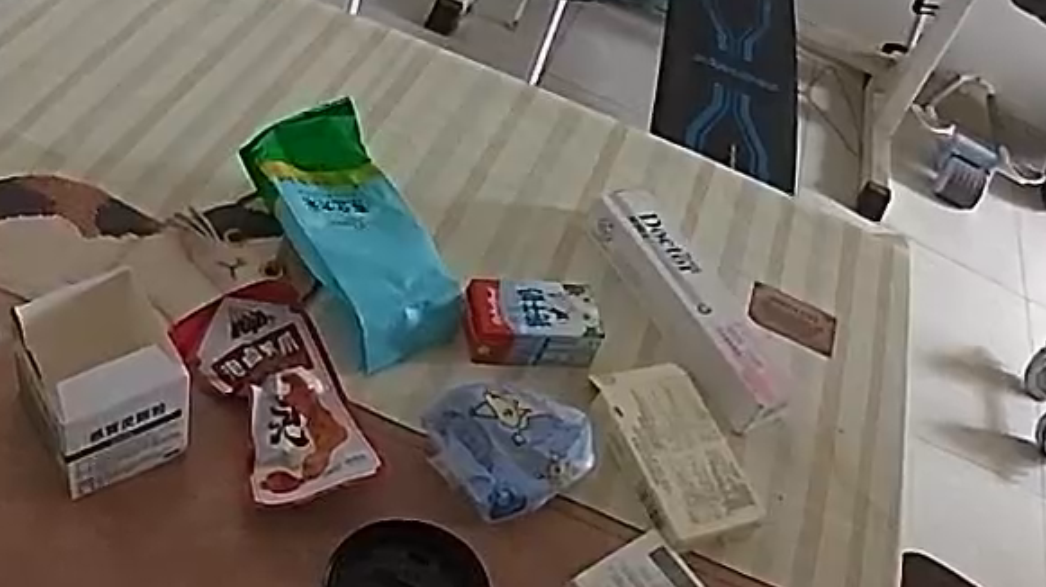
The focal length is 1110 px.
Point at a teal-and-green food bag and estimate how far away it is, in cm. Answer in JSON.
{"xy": [346, 229], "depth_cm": 70.2}
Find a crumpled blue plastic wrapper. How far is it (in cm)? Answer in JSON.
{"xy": [512, 443], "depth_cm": 65.6}
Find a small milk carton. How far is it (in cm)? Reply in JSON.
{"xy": [532, 323], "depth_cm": 71.8}
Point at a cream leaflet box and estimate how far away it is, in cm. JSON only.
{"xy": [683, 454], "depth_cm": 70.8}
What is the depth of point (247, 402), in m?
0.652
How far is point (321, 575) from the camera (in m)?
0.598
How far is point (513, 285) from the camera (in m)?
0.734
